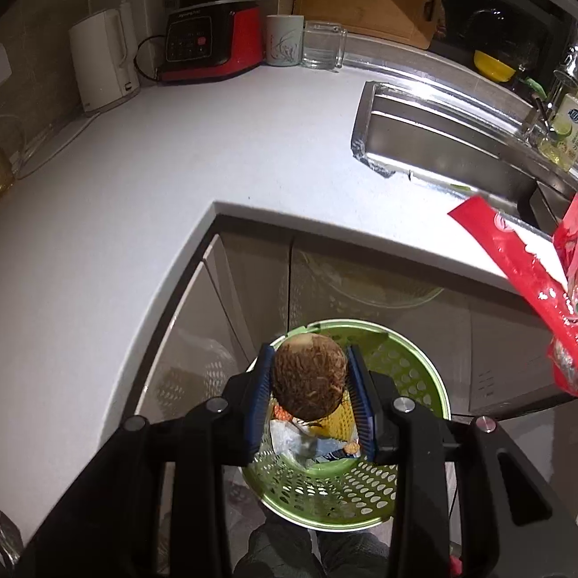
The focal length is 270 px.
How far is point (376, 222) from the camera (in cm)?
22.7
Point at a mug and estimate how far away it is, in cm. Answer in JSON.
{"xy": [280, 55], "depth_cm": 44.9}
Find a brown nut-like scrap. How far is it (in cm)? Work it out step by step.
Pixel: (309, 362)
Edge pixels: (273, 375), (345, 379)
Apparent size = √((345 − 273)² + (379 − 375)²) = 72 px
Actual size ≈ 2.8 cm
Distance from the camera = focal length × actual size ÷ apparent size = 270 × 2.8 ÷ 72 = 10.5 cm
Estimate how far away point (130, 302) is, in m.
0.171
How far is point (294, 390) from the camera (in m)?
0.101
